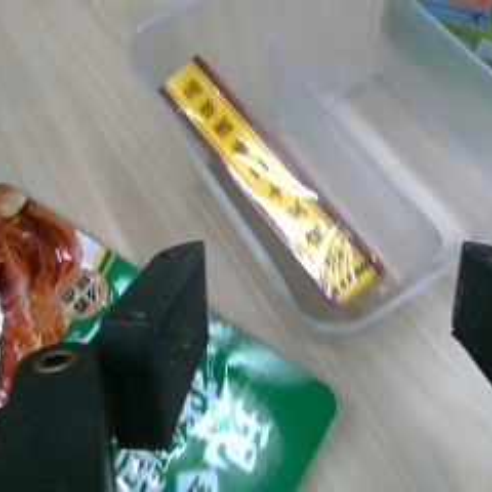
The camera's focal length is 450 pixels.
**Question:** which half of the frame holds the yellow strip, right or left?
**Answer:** right

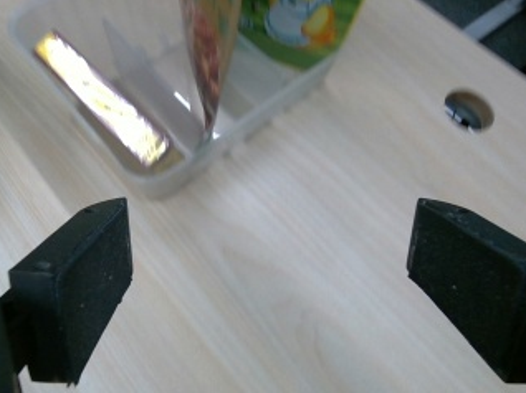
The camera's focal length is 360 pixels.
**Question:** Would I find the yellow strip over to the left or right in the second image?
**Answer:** left

